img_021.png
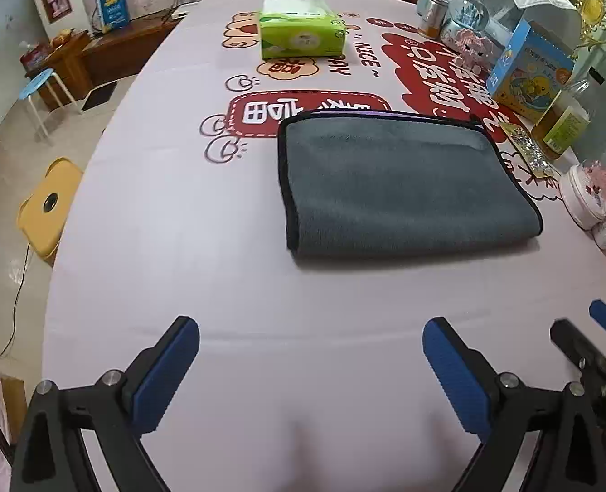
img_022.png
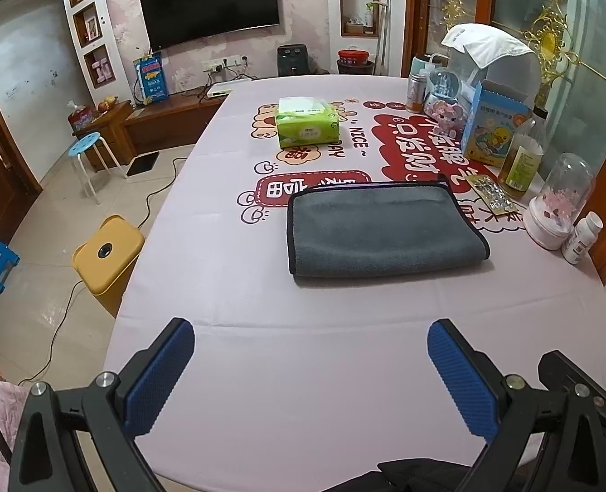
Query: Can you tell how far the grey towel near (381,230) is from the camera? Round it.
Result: 41 cm
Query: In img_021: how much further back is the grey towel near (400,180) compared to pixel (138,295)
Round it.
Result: 5 cm
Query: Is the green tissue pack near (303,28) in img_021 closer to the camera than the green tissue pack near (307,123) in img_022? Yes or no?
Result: yes
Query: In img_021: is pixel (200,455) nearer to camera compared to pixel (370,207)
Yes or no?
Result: yes
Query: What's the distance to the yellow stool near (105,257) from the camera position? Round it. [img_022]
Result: 83 cm
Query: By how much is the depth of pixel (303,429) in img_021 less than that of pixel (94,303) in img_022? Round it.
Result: 101 cm
